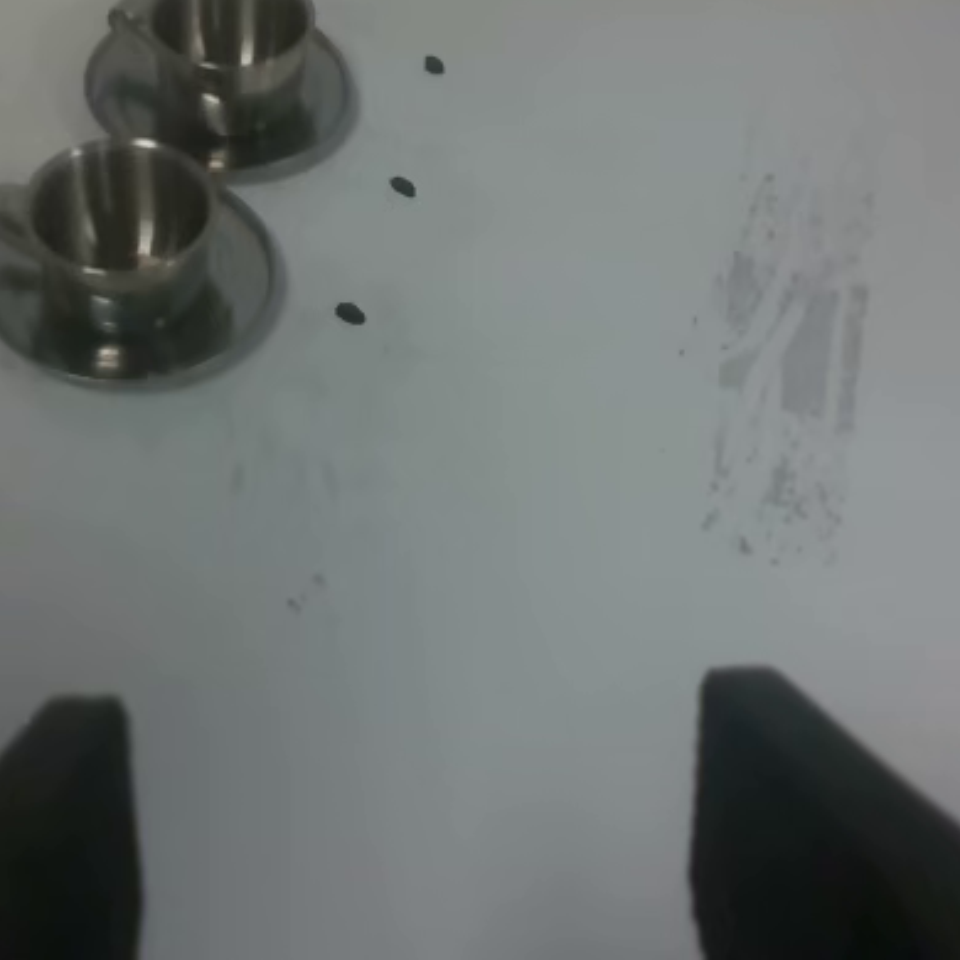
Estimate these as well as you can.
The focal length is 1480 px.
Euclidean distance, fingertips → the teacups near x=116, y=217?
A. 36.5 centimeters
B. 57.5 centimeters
A. 36.5 centimeters
